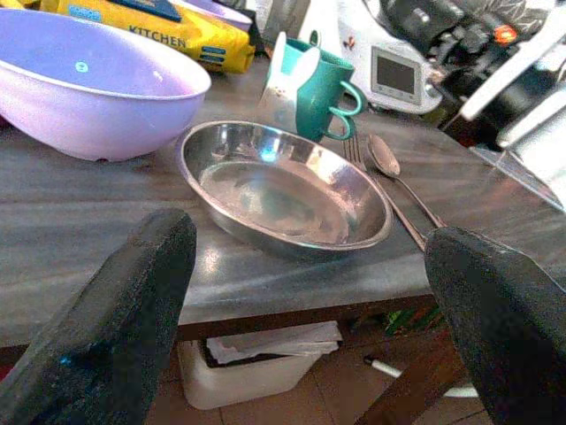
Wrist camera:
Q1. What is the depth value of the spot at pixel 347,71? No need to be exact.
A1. 33 centimeters

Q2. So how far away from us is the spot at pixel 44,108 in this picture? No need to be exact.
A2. 19 centimeters

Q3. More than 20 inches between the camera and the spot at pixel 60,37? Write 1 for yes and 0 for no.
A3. 0

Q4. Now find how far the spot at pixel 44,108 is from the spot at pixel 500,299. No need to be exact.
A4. 22 centimeters

